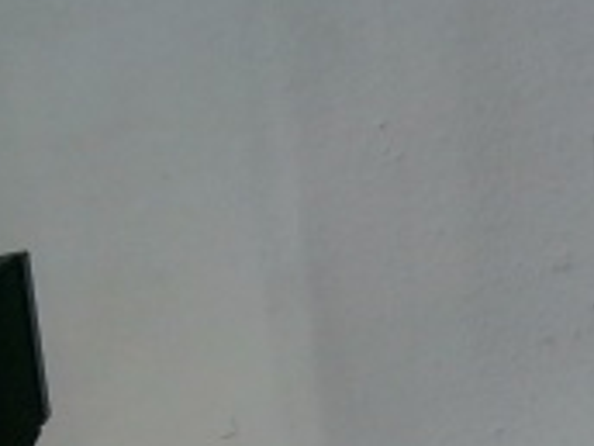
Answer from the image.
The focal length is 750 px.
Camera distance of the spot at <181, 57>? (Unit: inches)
9.1
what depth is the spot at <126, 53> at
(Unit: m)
0.231
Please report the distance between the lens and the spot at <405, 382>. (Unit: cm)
26.4
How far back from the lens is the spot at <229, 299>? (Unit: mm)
253
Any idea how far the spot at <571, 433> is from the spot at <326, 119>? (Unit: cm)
14.8
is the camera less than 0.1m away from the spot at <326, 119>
No.
